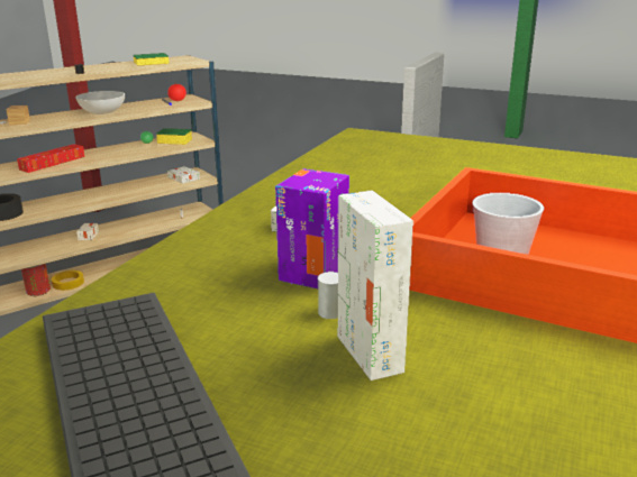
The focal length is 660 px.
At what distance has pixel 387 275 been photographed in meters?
0.62

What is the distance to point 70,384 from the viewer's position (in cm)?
63.5

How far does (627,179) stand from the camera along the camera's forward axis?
123.8 cm

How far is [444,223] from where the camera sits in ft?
3.19

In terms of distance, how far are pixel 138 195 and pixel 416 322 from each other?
5.208 feet

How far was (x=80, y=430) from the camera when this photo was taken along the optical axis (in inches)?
22.61

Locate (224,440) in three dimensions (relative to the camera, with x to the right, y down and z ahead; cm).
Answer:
(-8.1, 17.3, 56.6)

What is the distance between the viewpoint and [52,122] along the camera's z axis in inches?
77.54

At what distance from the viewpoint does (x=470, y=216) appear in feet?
3.49

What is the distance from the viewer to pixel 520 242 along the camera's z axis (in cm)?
85.6

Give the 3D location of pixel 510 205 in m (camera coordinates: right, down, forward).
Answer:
(0.266, -0.045, 0.914)

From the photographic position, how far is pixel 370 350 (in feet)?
2.15

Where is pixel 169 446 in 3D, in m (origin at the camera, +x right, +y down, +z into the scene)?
(-0.126, 0.175, 0.556)

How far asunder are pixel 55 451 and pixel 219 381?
16.4 centimetres
